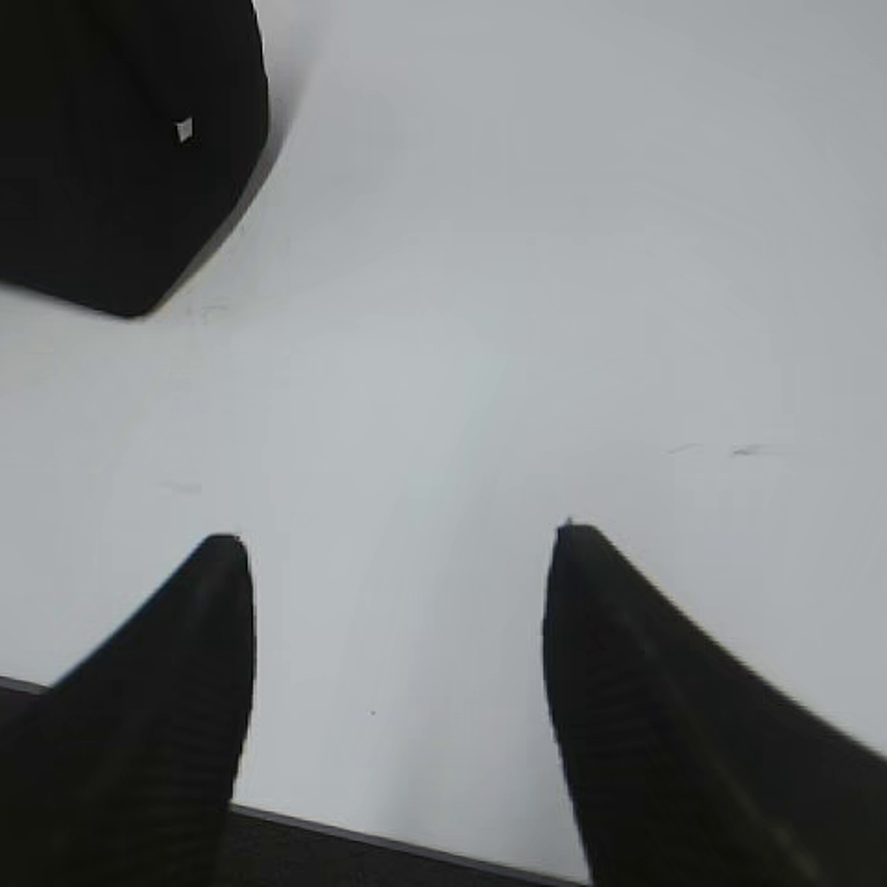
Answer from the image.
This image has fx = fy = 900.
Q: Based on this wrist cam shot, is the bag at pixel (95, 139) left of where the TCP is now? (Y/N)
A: Y
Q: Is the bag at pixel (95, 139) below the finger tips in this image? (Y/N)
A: N
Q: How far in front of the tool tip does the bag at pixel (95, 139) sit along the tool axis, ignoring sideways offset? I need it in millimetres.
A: about 313 millimetres
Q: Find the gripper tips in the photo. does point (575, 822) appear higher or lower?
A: lower
